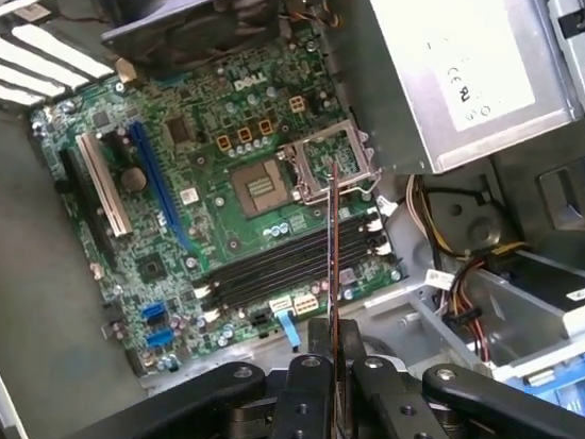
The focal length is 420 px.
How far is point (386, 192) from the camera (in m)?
0.365
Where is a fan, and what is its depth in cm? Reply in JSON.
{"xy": [193, 12], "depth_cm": 21.5}
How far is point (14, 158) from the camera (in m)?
0.316
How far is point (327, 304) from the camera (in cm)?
35.9
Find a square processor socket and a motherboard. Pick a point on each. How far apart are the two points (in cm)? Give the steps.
Square processor socket: at (258, 184), depth ≈ 35.2 cm
Motherboard: at (190, 175), depth ≈ 35.1 cm
Difference across the image ≈ 5.7 cm
Depth difference = 35.2 - 35.1 = 0.1 cm
Total distance = √(difference across the image² + depth difference²) = √(5.7² + 0.1²) = 5.7 cm
